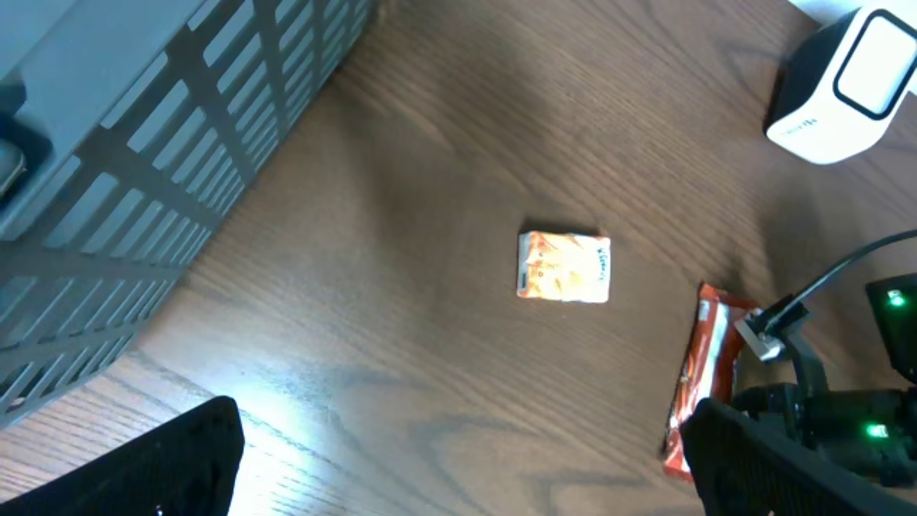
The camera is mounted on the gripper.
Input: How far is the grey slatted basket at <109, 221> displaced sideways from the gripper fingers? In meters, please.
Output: Left: 0.129 meters.
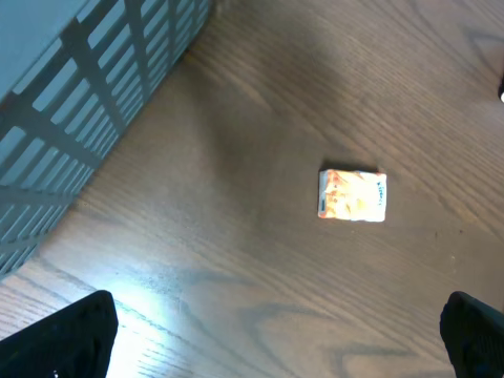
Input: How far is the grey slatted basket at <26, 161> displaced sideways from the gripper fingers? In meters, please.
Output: Left: 0.131 meters.
